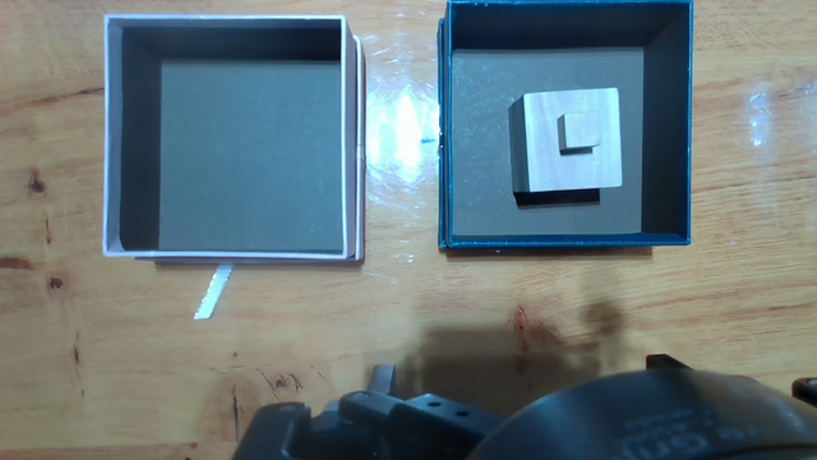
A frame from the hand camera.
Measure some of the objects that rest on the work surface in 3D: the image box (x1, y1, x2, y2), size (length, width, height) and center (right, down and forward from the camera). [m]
1. white open box: [103, 15, 365, 262]; [0.152, 0.150, 0.080]; [-0.107, -0.056, 0.387] m

